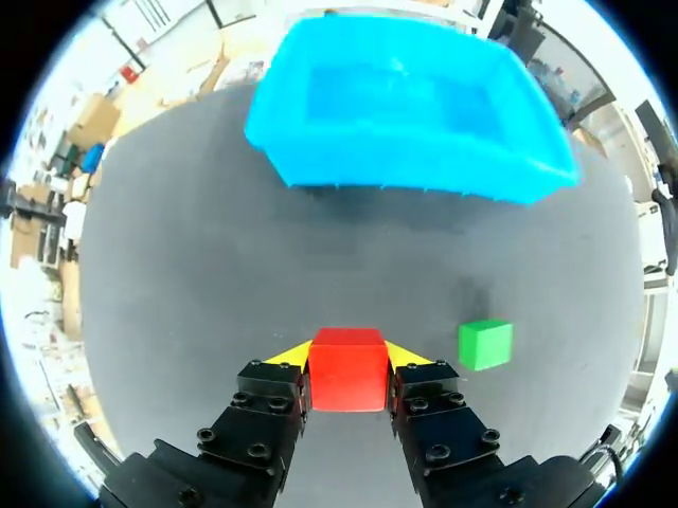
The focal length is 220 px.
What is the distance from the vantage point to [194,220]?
159 mm

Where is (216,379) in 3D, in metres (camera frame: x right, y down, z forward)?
(-0.111, 0.102, 0.145)

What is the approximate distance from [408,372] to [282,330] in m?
0.10

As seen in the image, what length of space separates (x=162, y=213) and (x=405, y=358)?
0.24 metres

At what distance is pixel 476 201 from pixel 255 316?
0.20 metres

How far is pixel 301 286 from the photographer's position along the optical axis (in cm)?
15.5

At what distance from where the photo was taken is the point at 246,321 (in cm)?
15.2

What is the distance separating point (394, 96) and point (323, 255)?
0.17 m

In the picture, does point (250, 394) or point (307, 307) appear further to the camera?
point (307, 307)

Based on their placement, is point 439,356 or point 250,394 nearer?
point 250,394

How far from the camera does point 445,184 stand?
5.89 inches

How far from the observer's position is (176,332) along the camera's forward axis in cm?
14.8

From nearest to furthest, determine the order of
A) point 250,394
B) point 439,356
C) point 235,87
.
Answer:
point 250,394 → point 439,356 → point 235,87

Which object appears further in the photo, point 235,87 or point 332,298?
point 235,87

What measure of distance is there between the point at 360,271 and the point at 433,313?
63 mm

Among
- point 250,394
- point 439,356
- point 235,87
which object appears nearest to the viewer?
point 250,394

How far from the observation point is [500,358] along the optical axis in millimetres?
121

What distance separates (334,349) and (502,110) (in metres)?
0.27

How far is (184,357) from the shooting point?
0.15 metres

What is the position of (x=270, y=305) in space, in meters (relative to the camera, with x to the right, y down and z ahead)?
(-0.057, 0.034, 0.153)

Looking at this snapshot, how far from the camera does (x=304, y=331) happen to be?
0.15 m

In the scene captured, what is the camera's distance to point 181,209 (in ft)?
0.53

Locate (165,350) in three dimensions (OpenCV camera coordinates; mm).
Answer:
(-173, 87, 145)
